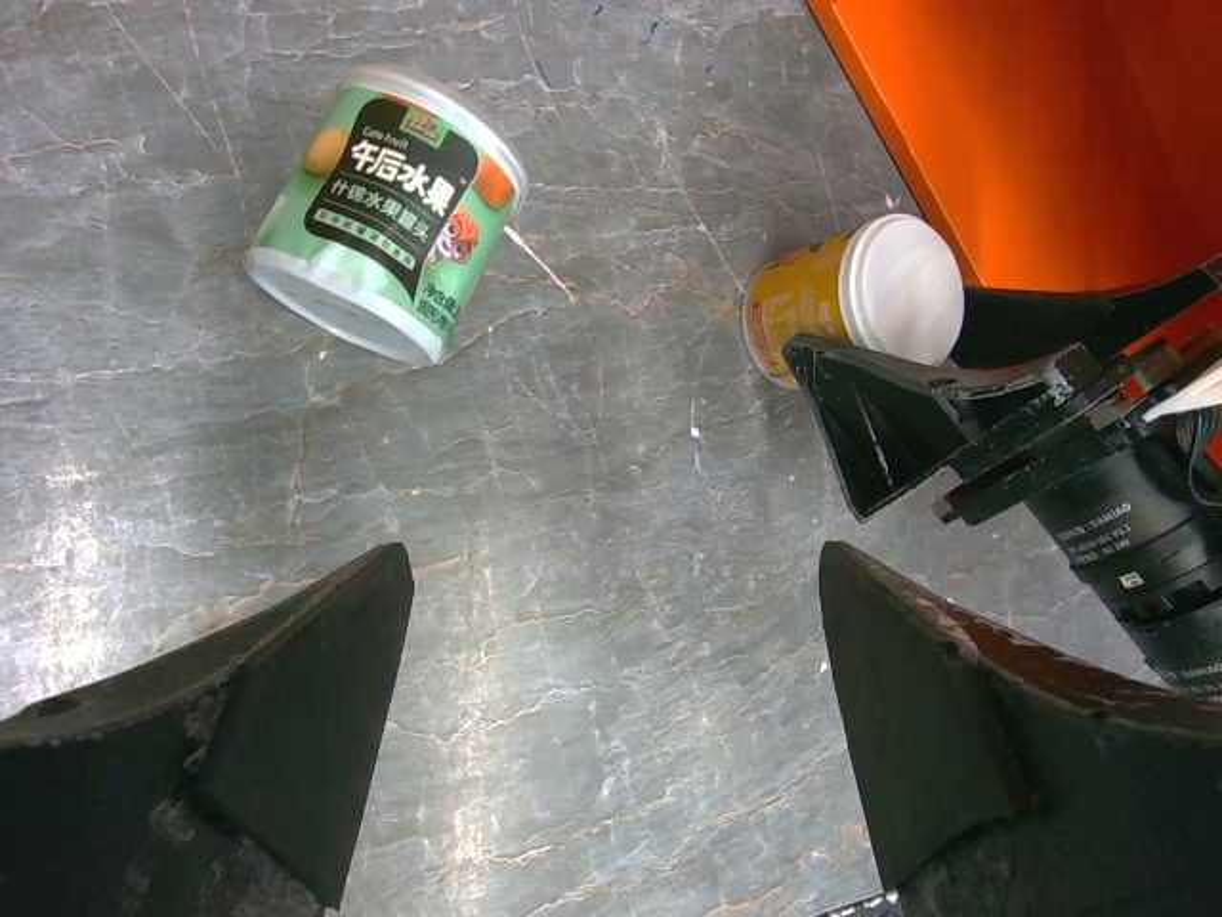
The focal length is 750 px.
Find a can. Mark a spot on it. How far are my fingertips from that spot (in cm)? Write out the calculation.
Where the fingertips would meet: at (610, 553), depth ≈ 14.9 cm
Can: at (375, 239), depth ≈ 20.9 cm
Forward = object depth - fingertip depth = 20.9 - 14.9 = 6.0 cm
Right of the fingertips ≈ -6.7 cm
Down from the fingertips ≈ -8.0 cm
Total distance = √(forward² + right² + down²) = √(6.0² + (-6.7)² + (-8.0)²) = 12.0 cm
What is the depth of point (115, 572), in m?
0.23
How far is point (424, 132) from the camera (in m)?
0.21
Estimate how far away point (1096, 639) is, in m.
0.49
